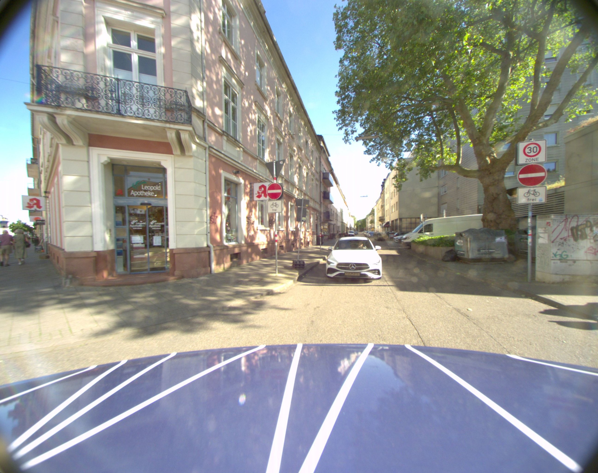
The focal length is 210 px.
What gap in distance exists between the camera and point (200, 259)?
21.7ft

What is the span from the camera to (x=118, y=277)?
21.1 ft

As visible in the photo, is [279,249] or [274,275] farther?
[279,249]

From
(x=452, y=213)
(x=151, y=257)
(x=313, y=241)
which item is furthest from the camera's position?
(x=452, y=213)

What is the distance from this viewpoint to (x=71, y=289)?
5.46 metres

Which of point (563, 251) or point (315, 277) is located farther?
point (315, 277)

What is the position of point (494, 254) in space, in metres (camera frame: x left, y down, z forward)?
(-8.58, 0.70, 9.28)

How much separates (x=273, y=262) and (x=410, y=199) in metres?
33.0

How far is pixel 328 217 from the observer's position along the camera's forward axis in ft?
95.2

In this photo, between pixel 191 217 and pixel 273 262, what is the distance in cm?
493

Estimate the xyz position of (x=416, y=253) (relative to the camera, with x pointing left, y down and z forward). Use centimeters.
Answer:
(-924, 117, 1665)

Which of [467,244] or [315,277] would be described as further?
[467,244]

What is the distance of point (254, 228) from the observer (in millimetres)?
10170

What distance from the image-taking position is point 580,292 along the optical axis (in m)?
5.33

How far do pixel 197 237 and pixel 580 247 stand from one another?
1035 centimetres

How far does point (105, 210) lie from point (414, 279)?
34.7 feet

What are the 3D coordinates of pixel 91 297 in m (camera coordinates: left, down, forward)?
(5.15, 1.44, 5.19)

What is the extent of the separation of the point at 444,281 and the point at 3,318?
1180cm

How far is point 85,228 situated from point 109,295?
1937mm

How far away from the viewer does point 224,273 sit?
7.78 metres

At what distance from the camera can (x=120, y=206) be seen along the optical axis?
6.41m

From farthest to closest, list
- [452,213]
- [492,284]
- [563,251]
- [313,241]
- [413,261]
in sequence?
[452,213]
[313,241]
[413,261]
[492,284]
[563,251]

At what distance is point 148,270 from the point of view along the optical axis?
8.29 meters
